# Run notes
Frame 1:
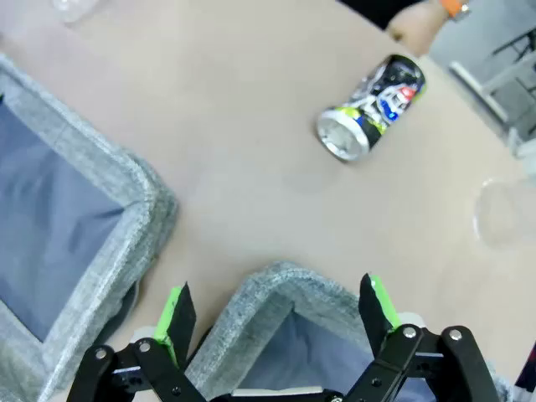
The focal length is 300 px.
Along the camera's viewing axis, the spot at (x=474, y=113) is 0.30 metres out.
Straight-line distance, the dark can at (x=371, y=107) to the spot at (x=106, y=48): 0.26 metres.
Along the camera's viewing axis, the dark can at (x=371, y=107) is 0.24 metres out.
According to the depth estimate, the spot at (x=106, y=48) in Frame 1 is 0.26 metres from the camera.
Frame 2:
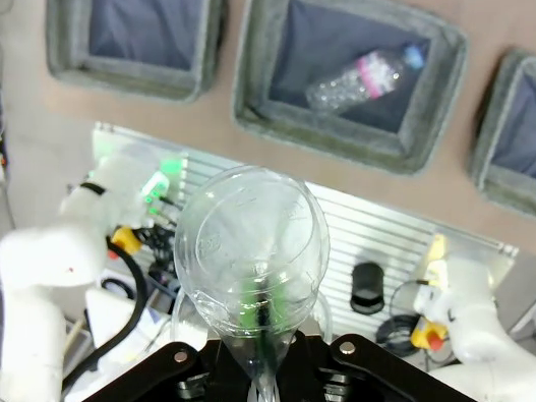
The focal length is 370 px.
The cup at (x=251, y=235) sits 0.12 metres from the camera.
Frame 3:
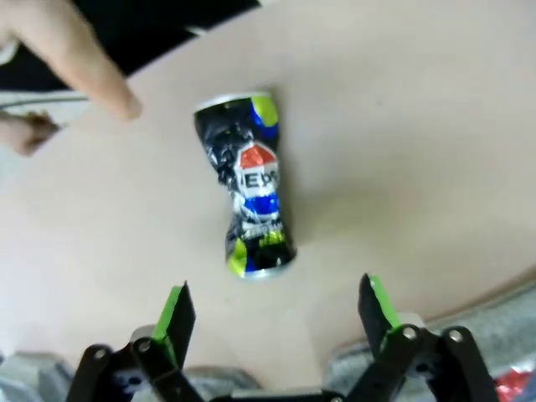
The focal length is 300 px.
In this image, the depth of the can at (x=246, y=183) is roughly 0.18 metres.
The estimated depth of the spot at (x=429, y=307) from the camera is 0.22 metres.
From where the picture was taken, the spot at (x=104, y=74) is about 0.10 metres away.
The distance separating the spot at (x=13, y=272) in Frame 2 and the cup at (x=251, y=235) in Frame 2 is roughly 0.59 metres.
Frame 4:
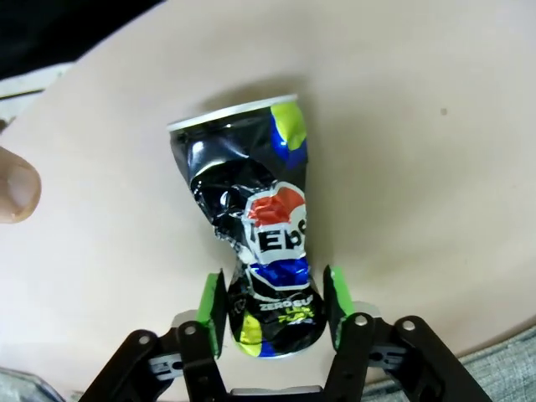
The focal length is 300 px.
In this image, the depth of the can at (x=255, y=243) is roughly 0.11 metres.
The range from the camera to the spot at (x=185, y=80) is 0.13 metres.
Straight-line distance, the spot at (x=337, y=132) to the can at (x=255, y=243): 0.06 metres.
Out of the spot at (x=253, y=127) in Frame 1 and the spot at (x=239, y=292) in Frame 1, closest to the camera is the spot at (x=239, y=292) in Frame 1.
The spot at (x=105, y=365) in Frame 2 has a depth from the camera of 0.99 metres.
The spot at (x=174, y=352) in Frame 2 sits 0.10 metres from the camera.
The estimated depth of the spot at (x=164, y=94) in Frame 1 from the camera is 0.26 metres.
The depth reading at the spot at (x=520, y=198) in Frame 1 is 0.30 metres.
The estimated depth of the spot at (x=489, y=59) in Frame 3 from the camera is 0.16 metres.
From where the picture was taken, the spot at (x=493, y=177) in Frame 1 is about 0.30 metres away.
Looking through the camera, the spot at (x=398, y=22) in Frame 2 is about 0.45 metres away.
